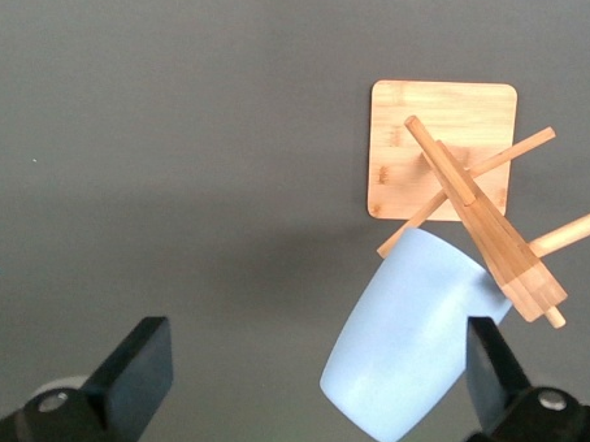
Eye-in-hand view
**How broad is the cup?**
About 6.8 centimeters

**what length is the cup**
About 10.8 centimeters

